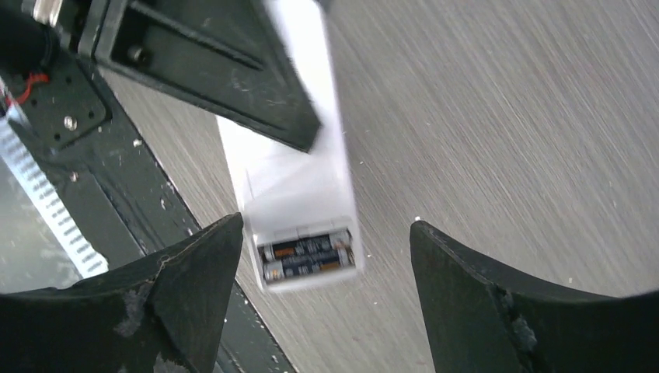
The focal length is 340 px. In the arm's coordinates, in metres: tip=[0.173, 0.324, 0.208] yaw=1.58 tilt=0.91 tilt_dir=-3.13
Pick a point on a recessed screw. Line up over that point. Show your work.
Recessed screw: at (69, 120)
Spot straight below the gripper: (324, 224)
Error right in the image ≈ -0.257 m
Error up in the image ≈ 0.087 m
Image right, in the arm's axes = (cos(yaw), sin(yaw)) = (cos(1.58), sin(1.58)) = (-0.009, 1.000)
Image up, in the arm's axes = (-sin(yaw), cos(yaw)) = (-1.000, -0.009)
Move = error right × image right + error up × image up = -0.257 × (-0.009, 1.000) + 0.087 × (-1.000, -0.009) = (-0.085, -0.258) m
Goal = tip + move = (0.173, 0.324) + (-0.085, -0.258) = (0.088, 0.066) m
Length of the move = √((-0.085)² + (-0.258)²) = 0.272 m
Lined up to begin with (within 0.02 m)? 0.272 ≥ 0.02, so no
